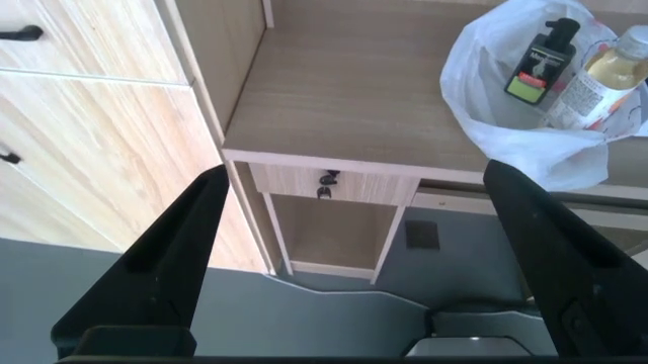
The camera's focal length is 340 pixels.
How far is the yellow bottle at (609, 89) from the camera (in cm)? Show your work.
Actual span ≈ 6.8 cm
Edge pixels: (585, 65), (623, 103)
Span in pixels = √((623 - 585)² + (103 - 65)²) = 54 px
Depth = focal length × actual span / span in pixels = 340 × 6.8 / 54 = 42.8 cm
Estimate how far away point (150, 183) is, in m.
0.63
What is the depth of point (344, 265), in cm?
100.0
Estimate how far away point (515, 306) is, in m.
1.03
